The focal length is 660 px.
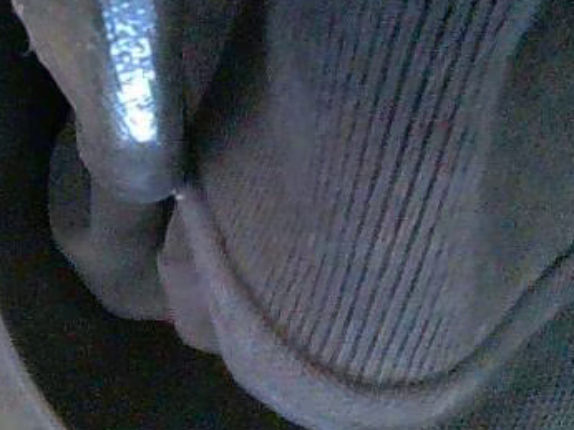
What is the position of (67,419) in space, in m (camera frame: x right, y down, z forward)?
(-0.052, 0.048, 0.150)

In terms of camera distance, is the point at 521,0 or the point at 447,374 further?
the point at 447,374

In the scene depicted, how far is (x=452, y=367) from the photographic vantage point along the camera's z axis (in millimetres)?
85

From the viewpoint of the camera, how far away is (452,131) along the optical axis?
0.215ft

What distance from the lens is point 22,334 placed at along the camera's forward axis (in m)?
0.142

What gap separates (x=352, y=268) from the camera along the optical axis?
0.235 ft

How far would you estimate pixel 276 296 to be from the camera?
0.253 feet

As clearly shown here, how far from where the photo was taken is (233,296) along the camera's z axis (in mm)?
79

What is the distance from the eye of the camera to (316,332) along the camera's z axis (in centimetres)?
7.7

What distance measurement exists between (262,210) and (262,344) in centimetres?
1.7

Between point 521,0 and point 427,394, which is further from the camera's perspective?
point 427,394

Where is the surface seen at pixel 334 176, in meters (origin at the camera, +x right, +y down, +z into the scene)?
(0.005, -0.004, 0.067)

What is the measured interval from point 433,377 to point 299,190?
1.25 inches

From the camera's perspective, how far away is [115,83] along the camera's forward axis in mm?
63

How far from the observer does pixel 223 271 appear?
79 millimetres

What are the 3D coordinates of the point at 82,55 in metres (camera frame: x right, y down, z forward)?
(-0.020, -0.015, 0.062)

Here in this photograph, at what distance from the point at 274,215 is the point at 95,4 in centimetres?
2.9

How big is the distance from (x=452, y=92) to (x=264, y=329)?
3.4cm
